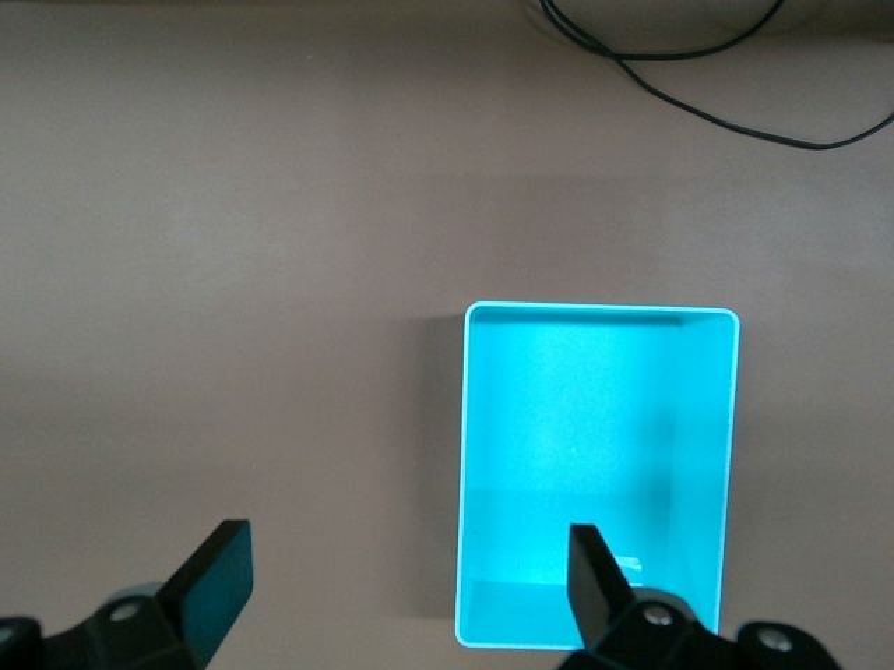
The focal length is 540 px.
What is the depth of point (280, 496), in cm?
59.4
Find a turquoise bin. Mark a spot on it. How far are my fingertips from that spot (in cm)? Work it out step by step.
Where the fingertips would meet: pixel (414, 533), depth ≈ 16.4 cm
Turquoise bin: pixel (597, 405), depth ≈ 57.9 cm
Forward = object depth − fingertip depth = 57.9 − 16.4 = 41.5 cm
Right of the fingertips ≈ 16.8 cm
Down from the fingertips ≈ 1.4 cm
Straight-line distance = √(forward² + right² + down²) = √(41.5² + 16.8² + 1.4²) = 44.8 cm
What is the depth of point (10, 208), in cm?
58.3
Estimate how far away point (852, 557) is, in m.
0.582
